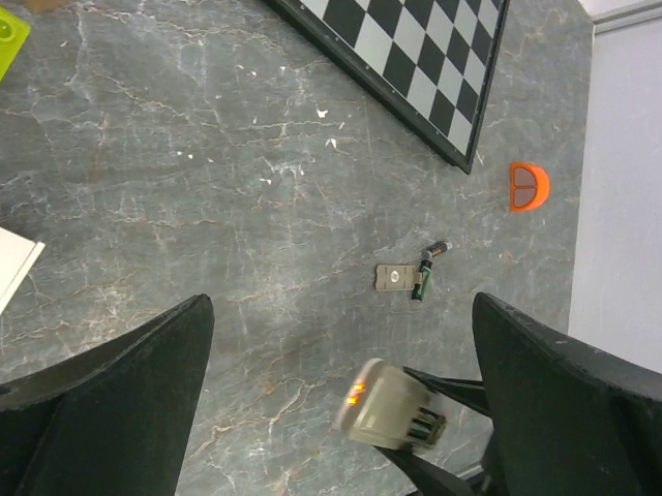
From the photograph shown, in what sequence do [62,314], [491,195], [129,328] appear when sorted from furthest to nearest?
[491,195]
[129,328]
[62,314]

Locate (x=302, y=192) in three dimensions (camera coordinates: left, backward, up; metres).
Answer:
(0.022, -0.347, 0.043)

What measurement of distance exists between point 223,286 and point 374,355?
6.84 inches

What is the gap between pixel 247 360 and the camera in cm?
32.1

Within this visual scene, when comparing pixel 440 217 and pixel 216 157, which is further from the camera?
pixel 440 217

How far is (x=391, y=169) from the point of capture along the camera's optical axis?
41.5cm

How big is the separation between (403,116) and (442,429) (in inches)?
10.30

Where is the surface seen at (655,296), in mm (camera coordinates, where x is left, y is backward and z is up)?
(-524, -697, -78)

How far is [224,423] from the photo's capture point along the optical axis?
311 mm

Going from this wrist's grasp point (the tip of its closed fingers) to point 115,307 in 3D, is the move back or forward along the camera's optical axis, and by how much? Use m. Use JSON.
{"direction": "forward", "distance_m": 0.110}

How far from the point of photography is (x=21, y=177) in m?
0.23

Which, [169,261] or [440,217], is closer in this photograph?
[169,261]

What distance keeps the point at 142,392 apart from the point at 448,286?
1.399ft

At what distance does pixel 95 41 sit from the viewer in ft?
0.80

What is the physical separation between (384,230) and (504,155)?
252mm

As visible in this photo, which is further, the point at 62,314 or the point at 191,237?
the point at 191,237

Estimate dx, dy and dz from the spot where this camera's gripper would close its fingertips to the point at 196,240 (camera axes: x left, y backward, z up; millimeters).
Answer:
(90, -141, 24)

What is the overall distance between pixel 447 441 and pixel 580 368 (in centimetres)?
47.4

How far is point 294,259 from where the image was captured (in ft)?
1.13

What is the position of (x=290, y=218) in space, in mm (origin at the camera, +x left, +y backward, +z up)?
(30, -340, 22)

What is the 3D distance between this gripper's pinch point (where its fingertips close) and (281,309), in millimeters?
196

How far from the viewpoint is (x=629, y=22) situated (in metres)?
0.76

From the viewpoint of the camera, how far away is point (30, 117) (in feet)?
0.75

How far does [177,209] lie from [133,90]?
2.83 inches

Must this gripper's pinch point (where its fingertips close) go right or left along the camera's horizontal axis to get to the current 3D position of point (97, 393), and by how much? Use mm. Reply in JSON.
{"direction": "left", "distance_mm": 46}

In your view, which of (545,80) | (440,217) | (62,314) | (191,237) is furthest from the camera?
(545,80)

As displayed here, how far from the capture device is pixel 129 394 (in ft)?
0.31
